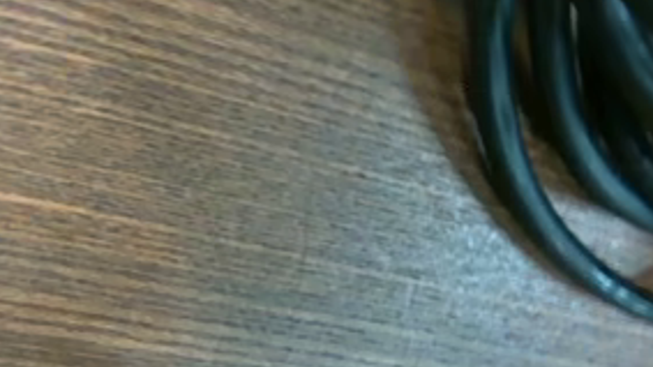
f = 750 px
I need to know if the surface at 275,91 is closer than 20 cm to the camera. yes
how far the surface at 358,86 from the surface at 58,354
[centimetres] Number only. 5.8
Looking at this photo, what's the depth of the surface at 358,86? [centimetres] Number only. 11.2
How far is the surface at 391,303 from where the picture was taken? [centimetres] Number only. 12.3
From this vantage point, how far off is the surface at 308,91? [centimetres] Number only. 10.9
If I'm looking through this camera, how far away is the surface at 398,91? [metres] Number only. 0.115
